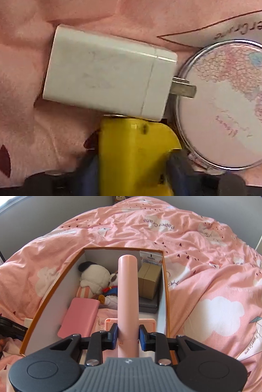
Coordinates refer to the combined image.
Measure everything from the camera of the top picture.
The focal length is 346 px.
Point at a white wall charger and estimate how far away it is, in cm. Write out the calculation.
Position in the image: (105, 78)
Endpoints: (114, 113), (129, 39)
Apparent span = √((129 − 114)² + (113 − 39)²) = 76 px
True span ≈ 3.3 cm
Distance = focal length × true span / apparent span = 346 × 3.3 / 76 = 15.0 cm
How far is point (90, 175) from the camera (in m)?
0.120
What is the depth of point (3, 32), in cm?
12.8
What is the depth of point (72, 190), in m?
0.102
